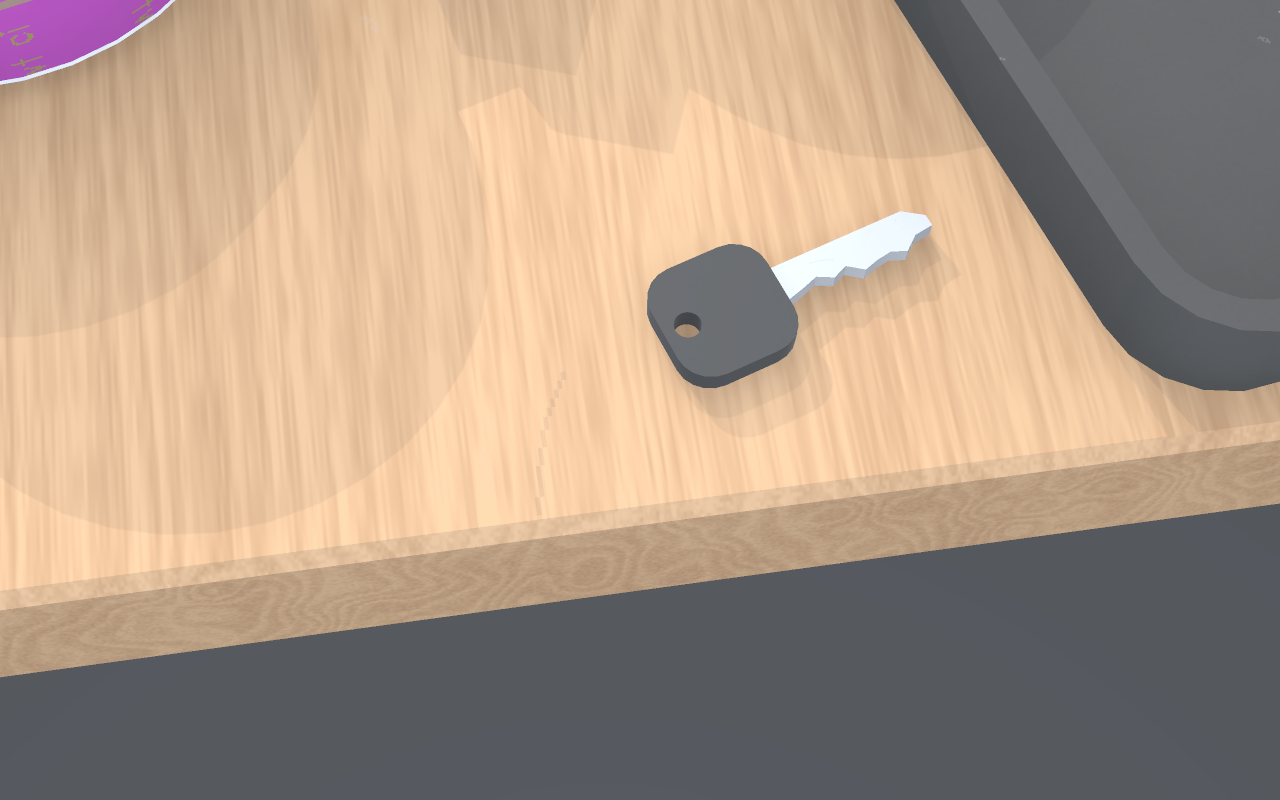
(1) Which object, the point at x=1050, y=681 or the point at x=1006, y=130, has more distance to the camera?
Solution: point at x=1050, y=681
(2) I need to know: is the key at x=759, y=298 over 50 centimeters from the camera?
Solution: No
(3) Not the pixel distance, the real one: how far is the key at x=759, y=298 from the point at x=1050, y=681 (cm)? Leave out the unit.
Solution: 84.4
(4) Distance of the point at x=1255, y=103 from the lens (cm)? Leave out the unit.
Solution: 29.6
